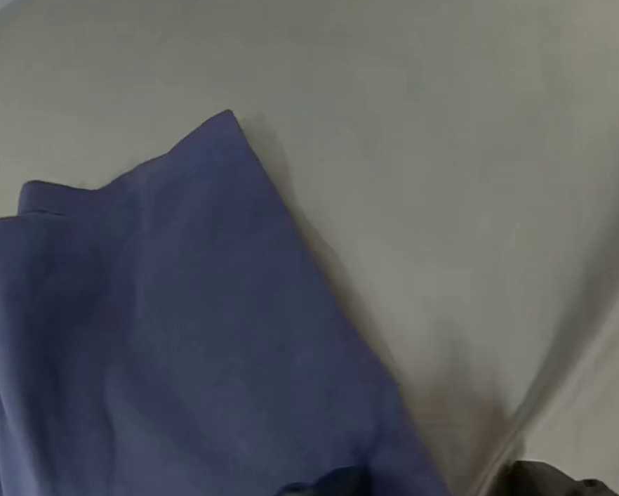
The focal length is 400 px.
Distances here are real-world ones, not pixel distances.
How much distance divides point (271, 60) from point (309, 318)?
0.452 feet

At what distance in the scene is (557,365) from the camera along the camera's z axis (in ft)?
0.320

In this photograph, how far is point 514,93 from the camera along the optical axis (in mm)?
154

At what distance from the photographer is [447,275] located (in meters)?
0.120

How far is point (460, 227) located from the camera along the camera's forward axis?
127 millimetres

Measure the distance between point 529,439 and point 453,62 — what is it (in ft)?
0.540

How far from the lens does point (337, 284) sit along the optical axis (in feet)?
0.418

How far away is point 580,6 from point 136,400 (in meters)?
0.314

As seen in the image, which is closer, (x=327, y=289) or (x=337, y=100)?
(x=327, y=289)

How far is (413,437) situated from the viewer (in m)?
0.098

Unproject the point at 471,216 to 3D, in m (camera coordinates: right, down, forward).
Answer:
(0.055, -0.012, 0.128)

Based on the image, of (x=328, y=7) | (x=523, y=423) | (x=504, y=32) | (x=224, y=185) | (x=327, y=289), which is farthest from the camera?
(x=328, y=7)

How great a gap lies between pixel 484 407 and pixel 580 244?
0.219ft

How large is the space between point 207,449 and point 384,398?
0.061m

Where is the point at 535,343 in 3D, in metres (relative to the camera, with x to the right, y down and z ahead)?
(0.066, 0.028, 0.103)

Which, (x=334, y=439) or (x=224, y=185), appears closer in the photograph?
(x=334, y=439)

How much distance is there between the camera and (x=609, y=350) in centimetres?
9.4

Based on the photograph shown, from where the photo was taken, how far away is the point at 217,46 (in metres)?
0.215

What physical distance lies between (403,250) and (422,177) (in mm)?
31

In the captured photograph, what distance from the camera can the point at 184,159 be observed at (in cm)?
16.8

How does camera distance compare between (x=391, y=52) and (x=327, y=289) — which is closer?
(x=327, y=289)

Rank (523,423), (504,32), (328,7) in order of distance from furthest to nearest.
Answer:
1. (328,7)
2. (504,32)
3. (523,423)

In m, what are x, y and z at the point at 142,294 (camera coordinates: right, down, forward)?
(-0.065, 0.015, 0.147)
